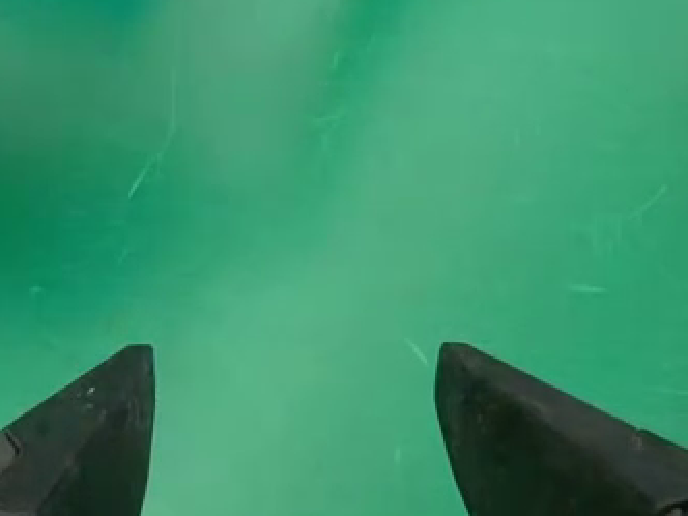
depth difference (the spot at pixel <3, 5> farther than the spot at pixel <562, 411>) (centimeters): 25
depth difference (the spot at pixel <338, 52> farther than the spot at pixel <465, 247>) (centimeters): 5
depth difference (the spot at pixel <612, 268> farther than the spot at pixel <434, 479>) (centimeters): 5
the spot at pixel <322, 481> z-depth (centimeters): 24
Distance (the spot at pixel <612, 268>, the spot at pixel <562, 411>) (centimeters): 23
direct distance the spot at pixel <434, 479>–the spot at pixel <3, 5> (centimeters): 32
